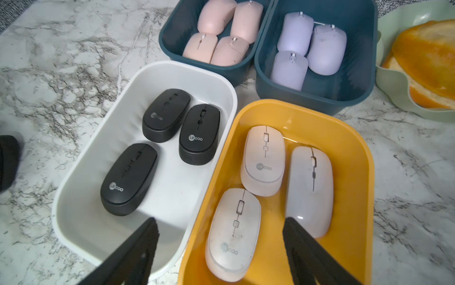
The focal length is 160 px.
For alignment with the white box located at (x=74, y=172), what lateral step should the arm take? Answer in a sentence.
The sideways correction needed to align the end effector with the white box located at (x=74, y=172) is 7.1 inches to the left.
In this picture, how far from the camera is the yellow box located at (x=357, y=152)? Answer in a sentence.
The depth of the yellow box located at (x=357, y=152) is 7.5 inches.
left or right of the gripper, the yellow box located at (x=357, y=152)? Answer in a sentence.
Horizontally, the yellow box located at (x=357, y=152) is offset from the gripper to the right.
How far should I advance the hand so its fingertips are level with the white box located at (x=74, y=172)? Answer in a sentence.
Depth-wise, along the approach, the white box located at (x=74, y=172) lies in front of the fingers by 3.6 inches.
